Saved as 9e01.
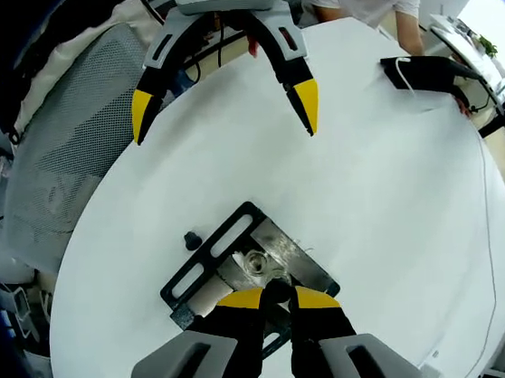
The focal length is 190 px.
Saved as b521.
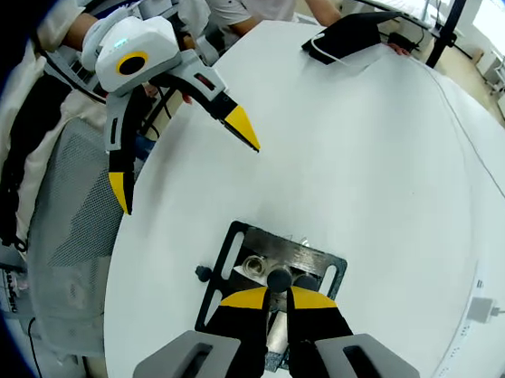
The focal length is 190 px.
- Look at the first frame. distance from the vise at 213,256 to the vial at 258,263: 2.6 inches
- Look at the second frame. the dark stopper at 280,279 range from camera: 4.7 inches
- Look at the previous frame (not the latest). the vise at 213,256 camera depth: 7.3 inches
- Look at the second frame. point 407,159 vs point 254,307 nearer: Point 254,307
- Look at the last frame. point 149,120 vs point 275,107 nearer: Point 275,107
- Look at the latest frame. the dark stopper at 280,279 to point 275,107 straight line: 9.2 inches
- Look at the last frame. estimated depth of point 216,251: 8.4 inches
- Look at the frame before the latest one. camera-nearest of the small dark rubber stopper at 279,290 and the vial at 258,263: The small dark rubber stopper
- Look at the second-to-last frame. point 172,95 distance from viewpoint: 9.8 inches
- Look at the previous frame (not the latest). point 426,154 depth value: 7.7 inches
